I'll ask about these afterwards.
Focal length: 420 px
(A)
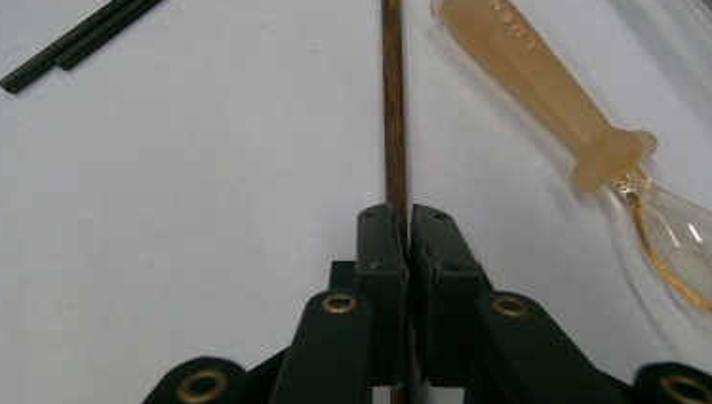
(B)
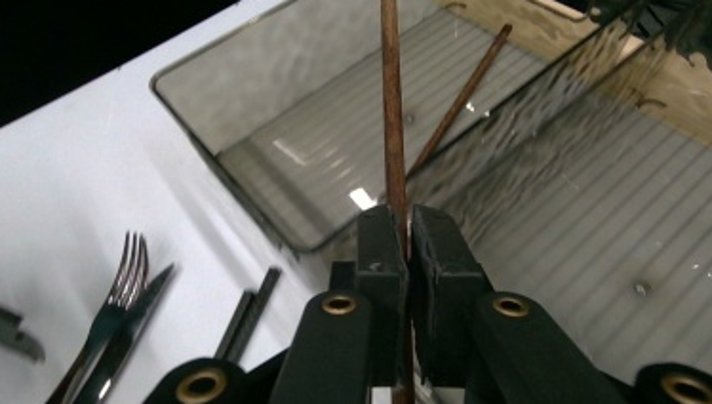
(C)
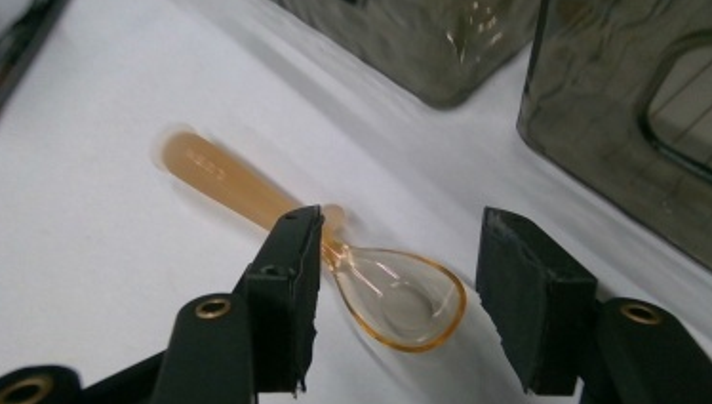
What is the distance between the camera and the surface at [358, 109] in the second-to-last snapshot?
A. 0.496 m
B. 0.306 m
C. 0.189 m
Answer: B.
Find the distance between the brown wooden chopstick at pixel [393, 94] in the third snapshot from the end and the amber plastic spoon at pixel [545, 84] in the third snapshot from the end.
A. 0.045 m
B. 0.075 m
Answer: A.
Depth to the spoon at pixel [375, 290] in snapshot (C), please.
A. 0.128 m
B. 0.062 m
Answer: A.
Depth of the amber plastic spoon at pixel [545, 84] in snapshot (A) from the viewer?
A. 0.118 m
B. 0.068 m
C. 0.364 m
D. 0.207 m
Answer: A.
